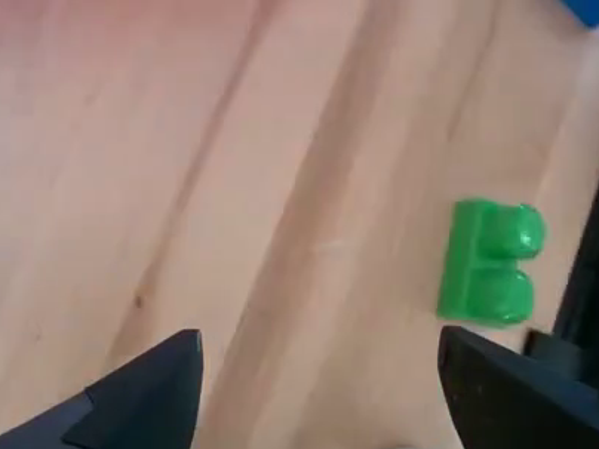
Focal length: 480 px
**Question:** fingers to the green block how far
(in meters) Answer in JSON.
**Answer:** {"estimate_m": 0.177}

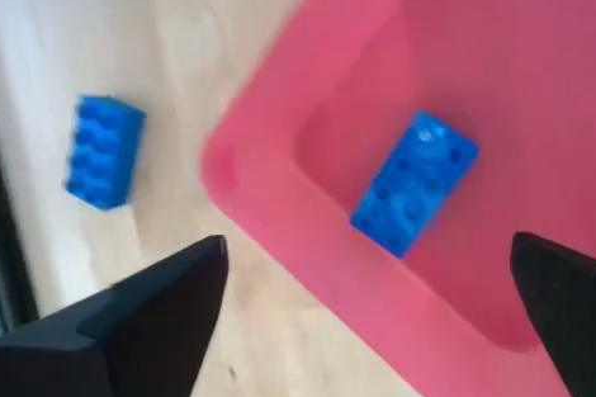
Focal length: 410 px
**Question:** fingers to the blue block located at (429, 160) how far
(in meters) Answer in JSON.
**Answer:** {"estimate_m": 0.088}

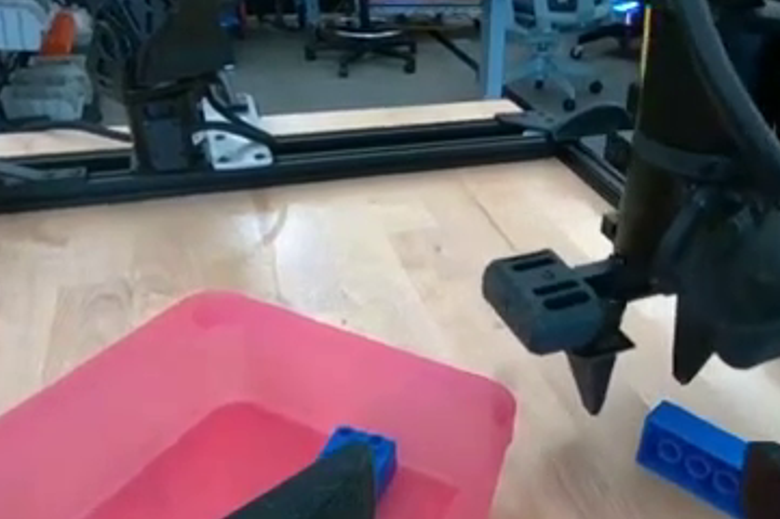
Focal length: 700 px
**Question:** fingers to the blue block located at (692, 453) how far
(in meters) Answer in JSON.
**Answer:** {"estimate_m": 0.254}

